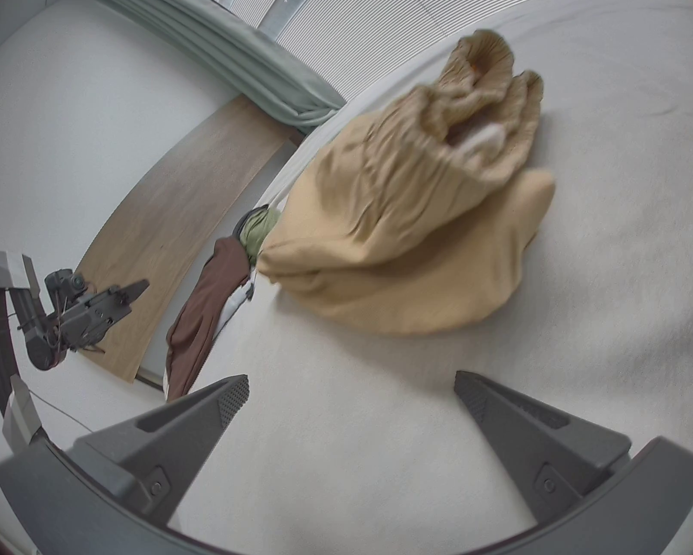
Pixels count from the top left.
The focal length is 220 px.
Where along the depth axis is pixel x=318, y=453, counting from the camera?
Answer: About 10.3 cm
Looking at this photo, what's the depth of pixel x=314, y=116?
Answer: About 100.6 cm
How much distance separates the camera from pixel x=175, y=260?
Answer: About 73.8 cm
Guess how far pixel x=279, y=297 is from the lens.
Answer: About 24.4 cm
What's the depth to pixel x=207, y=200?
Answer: About 84.0 cm
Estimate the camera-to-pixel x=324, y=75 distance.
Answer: About 89.7 cm
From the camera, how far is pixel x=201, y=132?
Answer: About 82.3 cm
